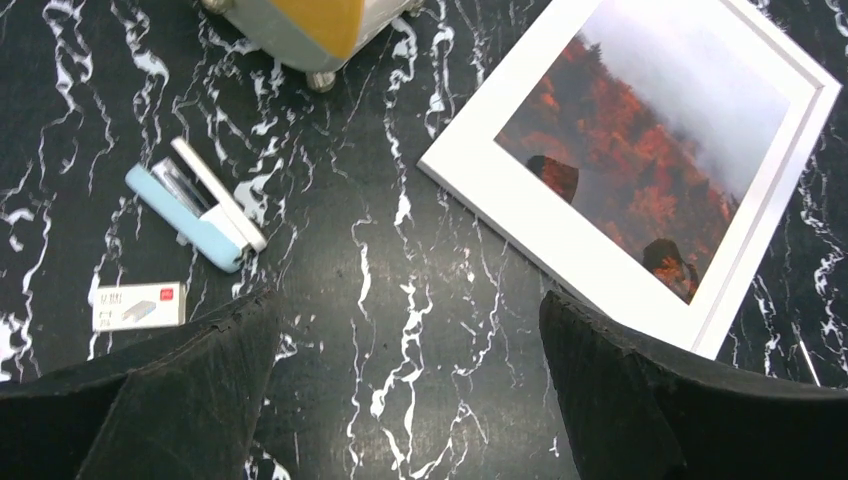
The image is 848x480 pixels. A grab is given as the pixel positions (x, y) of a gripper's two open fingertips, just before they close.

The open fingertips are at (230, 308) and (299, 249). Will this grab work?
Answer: No

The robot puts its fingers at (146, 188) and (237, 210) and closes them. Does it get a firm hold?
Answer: No

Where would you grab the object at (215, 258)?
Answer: [[168, 242], [240, 187]]

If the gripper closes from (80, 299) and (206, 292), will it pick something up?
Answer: Yes

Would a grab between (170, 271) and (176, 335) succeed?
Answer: Yes

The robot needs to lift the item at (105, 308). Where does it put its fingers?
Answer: [[144, 272], [145, 343]]

